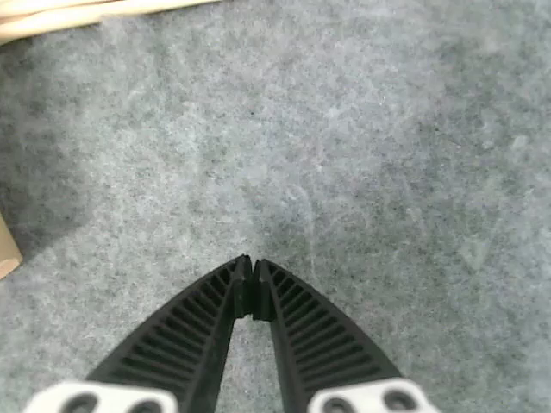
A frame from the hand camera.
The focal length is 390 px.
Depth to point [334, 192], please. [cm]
Roughly 14.0 cm from the viewpoint.
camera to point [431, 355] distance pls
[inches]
Roughly 5.2 in from the viewpoint.
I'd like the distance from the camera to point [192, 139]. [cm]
Close to 14.5 cm.
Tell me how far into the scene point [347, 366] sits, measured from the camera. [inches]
The depth is 3.3 in.
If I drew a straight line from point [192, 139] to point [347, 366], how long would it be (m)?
Somewhere around 0.096 m.
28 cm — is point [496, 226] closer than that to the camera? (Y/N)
Y
